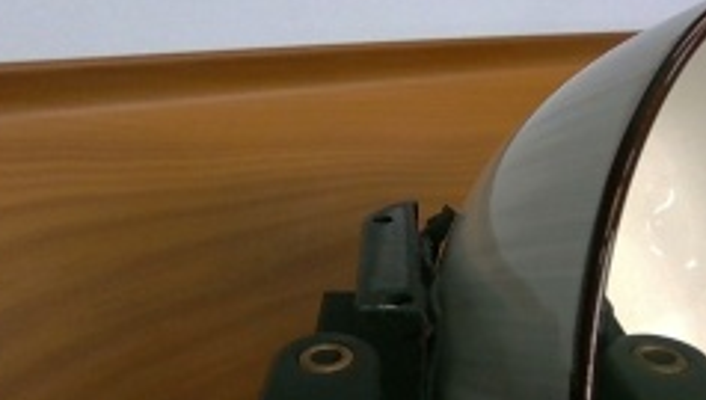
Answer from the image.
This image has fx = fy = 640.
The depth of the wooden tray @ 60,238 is 0.16 meters.
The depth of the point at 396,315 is 0.08 meters.
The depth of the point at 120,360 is 0.15 meters.
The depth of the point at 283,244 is 0.18 meters.
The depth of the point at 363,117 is 0.21 meters.
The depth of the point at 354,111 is 0.21 meters.
